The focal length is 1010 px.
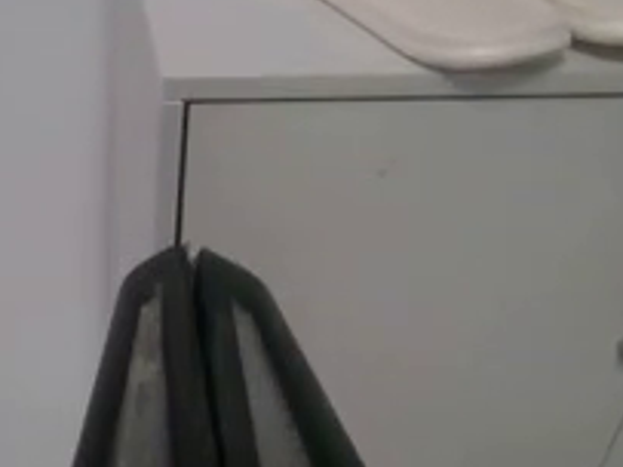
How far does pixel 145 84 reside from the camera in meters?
0.484

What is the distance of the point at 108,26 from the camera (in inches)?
28.22

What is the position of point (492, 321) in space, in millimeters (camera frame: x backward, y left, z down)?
(-549, -91, 47)

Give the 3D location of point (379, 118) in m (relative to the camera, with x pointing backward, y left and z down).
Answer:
(-0.459, -0.027, -0.049)

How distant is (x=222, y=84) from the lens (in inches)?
16.78

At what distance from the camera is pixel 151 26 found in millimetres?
457

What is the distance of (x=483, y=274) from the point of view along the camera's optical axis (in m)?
0.528

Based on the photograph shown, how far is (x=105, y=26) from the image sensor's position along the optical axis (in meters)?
0.717

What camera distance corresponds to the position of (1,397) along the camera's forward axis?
879mm

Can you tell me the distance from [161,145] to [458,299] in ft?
0.606

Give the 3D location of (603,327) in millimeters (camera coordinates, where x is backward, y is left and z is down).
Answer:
(-574, -152, 52)

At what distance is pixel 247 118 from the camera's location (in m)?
0.439

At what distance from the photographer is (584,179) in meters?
0.511
